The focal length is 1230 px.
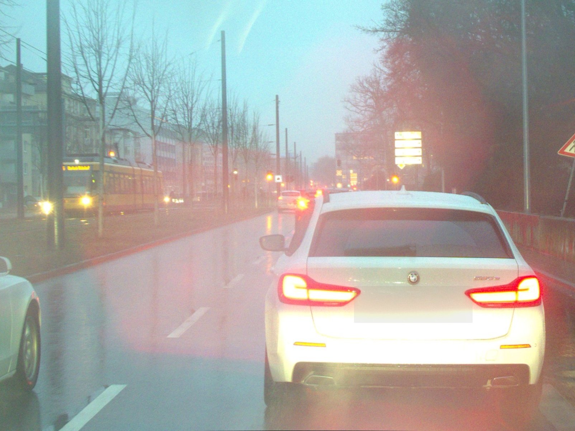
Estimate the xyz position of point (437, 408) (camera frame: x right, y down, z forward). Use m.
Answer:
(0.85, 1.10, 7.02)

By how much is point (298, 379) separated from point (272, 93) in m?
10.1

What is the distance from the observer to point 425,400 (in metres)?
7.03

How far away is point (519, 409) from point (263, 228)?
179 cm

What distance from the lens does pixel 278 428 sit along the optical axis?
23.2 ft

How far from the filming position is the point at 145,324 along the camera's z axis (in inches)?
291

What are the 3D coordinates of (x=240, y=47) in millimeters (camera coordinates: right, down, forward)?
(-646, -2287, 16902)

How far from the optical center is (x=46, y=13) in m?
16.7

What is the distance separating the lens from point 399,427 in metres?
7.04

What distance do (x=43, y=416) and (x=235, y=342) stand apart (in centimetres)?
186

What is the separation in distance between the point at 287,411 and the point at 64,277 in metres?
13.7

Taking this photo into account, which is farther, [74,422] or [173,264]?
[74,422]

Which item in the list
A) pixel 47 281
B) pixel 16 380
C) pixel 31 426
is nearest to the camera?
pixel 31 426

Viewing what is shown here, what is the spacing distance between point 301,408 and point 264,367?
0.31 meters

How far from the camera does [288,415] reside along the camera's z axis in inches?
279

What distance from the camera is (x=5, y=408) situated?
8.02 m

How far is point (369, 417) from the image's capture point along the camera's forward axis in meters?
7.02

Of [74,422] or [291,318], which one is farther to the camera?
[74,422]

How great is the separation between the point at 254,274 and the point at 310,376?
667 millimetres

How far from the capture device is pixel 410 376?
23.0 feet

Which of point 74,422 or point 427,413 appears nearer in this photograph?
point 427,413

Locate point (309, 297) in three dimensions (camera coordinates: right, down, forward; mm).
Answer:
(128, 477, 7162)

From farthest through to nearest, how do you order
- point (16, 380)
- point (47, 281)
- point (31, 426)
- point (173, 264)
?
1. point (47, 281)
2. point (16, 380)
3. point (31, 426)
4. point (173, 264)
